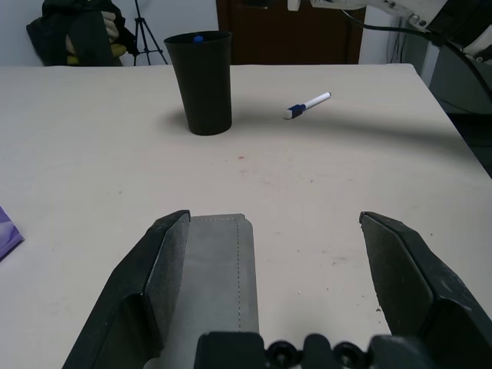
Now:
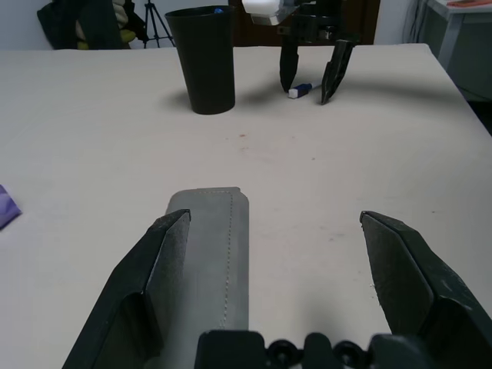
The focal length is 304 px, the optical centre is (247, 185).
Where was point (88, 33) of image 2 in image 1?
[78, 47]
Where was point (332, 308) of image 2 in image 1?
[339, 334]
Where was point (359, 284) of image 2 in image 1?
[363, 308]
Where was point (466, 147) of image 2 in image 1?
[455, 168]
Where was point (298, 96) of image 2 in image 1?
[293, 117]
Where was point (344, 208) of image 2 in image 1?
[344, 232]
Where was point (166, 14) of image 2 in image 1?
[165, 40]
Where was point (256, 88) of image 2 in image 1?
[251, 108]
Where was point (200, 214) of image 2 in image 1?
[207, 240]
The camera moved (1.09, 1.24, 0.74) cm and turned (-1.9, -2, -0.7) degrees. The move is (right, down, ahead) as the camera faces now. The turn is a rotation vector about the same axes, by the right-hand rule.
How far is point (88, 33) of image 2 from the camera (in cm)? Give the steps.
In image 1: (78, 47)
Lens distortion: small
With the camera's turn undone = (78, 47) rotated by (1.9, 2, 0.7) degrees = (91, 35)
Disparity in x = 91 - 88 = 3 px, too small to triangulate
Depth ~ 148.9 cm
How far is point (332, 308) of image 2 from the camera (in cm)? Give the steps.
In image 1: (339, 334)
Lens distortion: small
With the camera's turn undone = (339, 334) rotated by (1.9, 2, 0.7) degrees = (347, 324)
Disparity in y = 324 - 308 = 16 px
Pixels from centre = 324 - 185 = 139 px
Depth = (focal length * move down - pixels from centre * move ahead) / disparity = (304 * 1.24 - 139 * 0.74) / 16 = (376.96 - 102.86) / 16 = 274.1 / 16 = 17.1 cm
